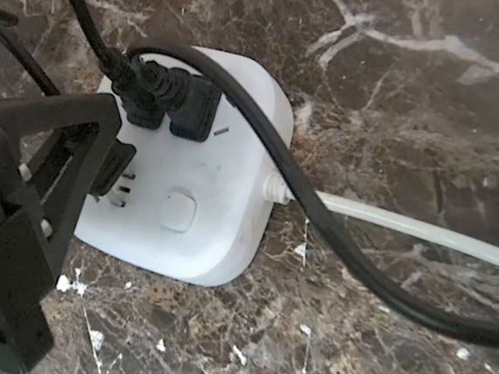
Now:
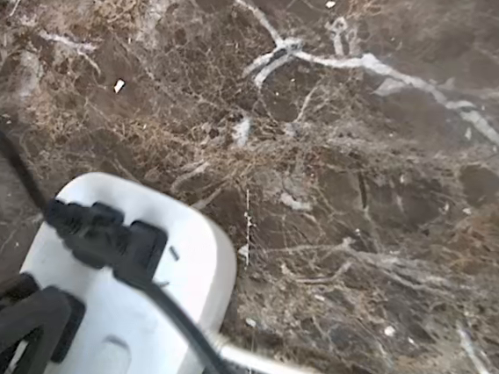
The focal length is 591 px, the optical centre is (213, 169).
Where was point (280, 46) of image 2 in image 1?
[350, 23]
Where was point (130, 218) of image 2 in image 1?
moved
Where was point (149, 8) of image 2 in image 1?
out of view
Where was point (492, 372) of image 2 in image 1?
out of view
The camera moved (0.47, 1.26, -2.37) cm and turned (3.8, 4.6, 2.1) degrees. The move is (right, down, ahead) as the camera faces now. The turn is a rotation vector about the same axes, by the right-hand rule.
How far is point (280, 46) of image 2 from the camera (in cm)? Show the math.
Match in image 1: (350, 23)
Lens distortion: small, but non-square pixels can throw off triangulation
Estimated depth: about 30.9 cm
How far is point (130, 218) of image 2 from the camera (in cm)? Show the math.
Match in image 1: it moved, so can't triangulate
Estimated depth: about 27.6 cm
